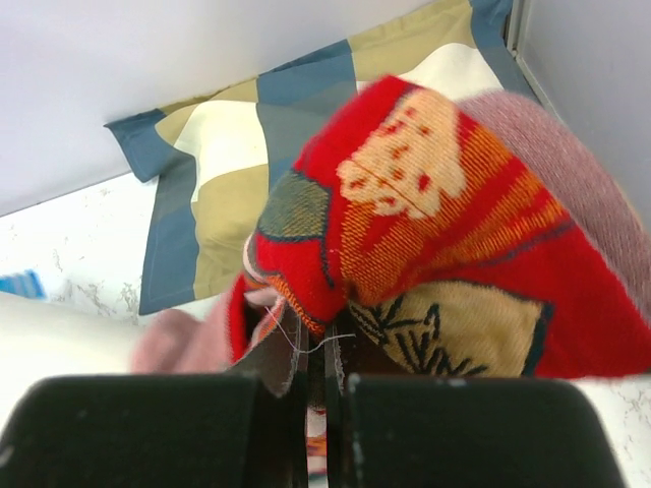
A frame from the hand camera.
Please tell me the depth of the spot at pixel (307, 63) as seen from the camera. About 25.8 in
Please tell me the depth of the spot at pixel (23, 199) as seen from the camera. About 33.0 in
Please tell me the depth of the spot at pixel (332, 59) as seen from the camera. About 24.9 in
Please tell me the depth of the spot at pixel (68, 24) as seen from the camera. About 22.2 in
Please tell me the depth of the spot at pixel (527, 90) as seen from the camera. About 21.9 in
Please tell me the depth of the spot at pixel (400, 215) as seen from the camera. About 3.7 in
